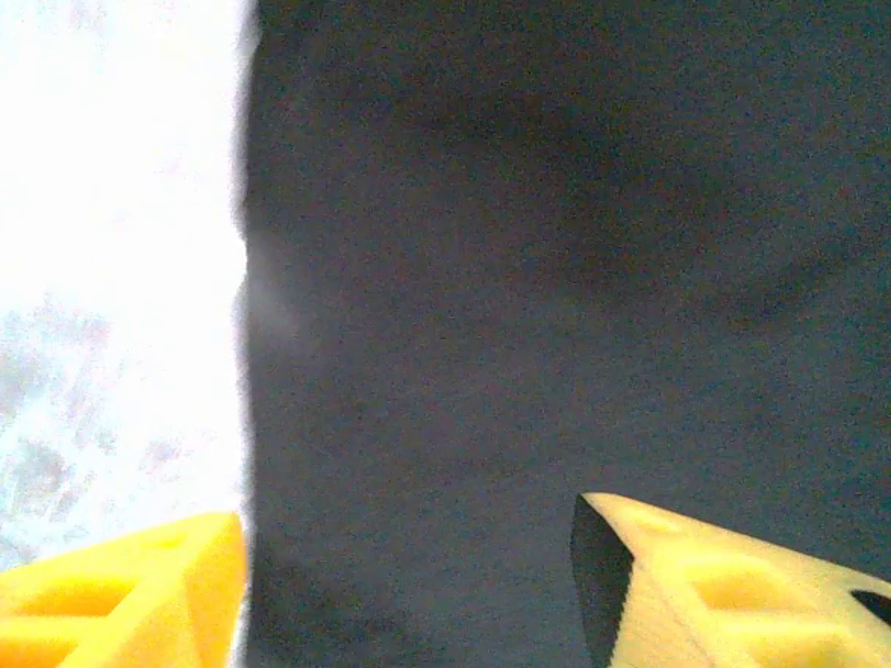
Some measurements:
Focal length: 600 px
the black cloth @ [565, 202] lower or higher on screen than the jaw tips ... higher
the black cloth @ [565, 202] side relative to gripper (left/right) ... right
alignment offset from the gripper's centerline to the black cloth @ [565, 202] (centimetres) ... 3.3 right; 3.7 up
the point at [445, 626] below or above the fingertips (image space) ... below
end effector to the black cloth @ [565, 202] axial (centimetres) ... 5.4
